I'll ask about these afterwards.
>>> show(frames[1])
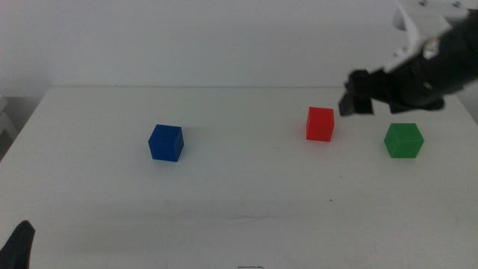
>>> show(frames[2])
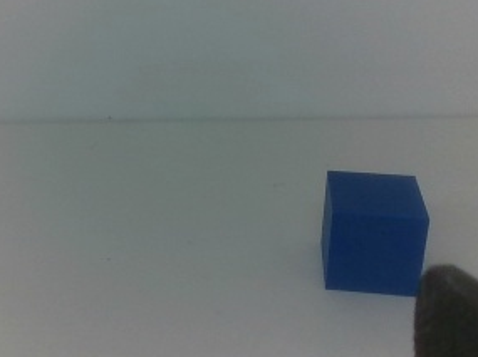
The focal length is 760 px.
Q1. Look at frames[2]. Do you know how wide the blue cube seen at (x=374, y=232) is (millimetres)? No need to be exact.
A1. 54mm.

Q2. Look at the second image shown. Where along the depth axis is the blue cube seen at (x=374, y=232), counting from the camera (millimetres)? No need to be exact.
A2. 409mm.

